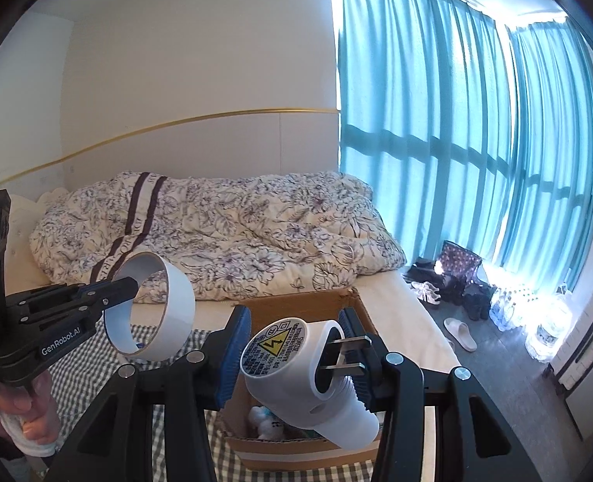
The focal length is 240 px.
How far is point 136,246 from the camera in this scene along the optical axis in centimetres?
78.0

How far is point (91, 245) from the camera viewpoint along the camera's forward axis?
2.463 ft

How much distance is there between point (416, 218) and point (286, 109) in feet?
3.552

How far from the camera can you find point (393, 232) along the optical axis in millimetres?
1532

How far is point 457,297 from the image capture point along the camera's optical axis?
1350 millimetres

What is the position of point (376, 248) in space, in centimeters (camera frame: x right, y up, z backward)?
(22.6, -1.9, -65.4)

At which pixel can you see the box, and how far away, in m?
[307,300], 0.418 m

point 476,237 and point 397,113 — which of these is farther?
point 476,237

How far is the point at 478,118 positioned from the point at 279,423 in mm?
1986

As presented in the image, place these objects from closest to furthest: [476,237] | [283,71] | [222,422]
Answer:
[222,422] → [283,71] → [476,237]

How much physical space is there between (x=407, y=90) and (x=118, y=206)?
165.5 cm

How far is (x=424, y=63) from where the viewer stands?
104.5 cm

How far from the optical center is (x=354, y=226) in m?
0.726

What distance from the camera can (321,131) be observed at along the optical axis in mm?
1198

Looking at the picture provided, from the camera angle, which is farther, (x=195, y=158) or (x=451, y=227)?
(x=451, y=227)

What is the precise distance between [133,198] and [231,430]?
993 millimetres

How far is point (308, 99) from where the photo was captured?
1127 mm

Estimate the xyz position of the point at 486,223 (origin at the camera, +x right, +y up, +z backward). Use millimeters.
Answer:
(1560, 159, -1512)

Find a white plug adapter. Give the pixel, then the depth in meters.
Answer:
(295, 362), 0.085 meters
